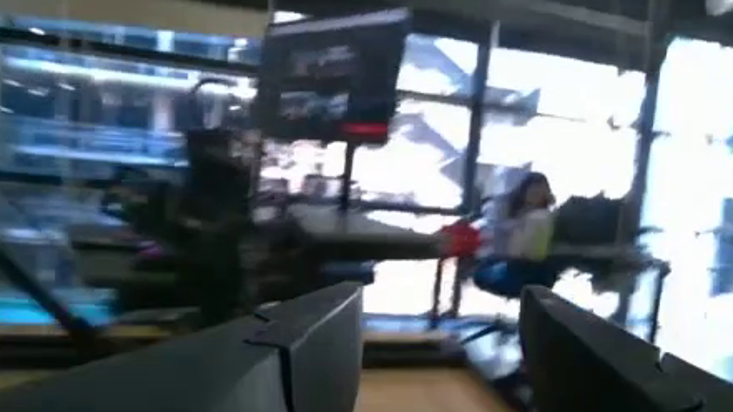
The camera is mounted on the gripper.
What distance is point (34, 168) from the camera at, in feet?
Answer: 10.5
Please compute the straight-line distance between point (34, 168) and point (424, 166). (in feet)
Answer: 7.5
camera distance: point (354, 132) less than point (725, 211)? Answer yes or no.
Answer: yes
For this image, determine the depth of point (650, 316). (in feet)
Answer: 10.5
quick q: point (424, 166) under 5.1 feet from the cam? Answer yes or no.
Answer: no
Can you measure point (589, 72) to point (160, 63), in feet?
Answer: 8.5
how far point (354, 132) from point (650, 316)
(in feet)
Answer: 9.2
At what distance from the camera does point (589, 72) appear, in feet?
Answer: 10.9
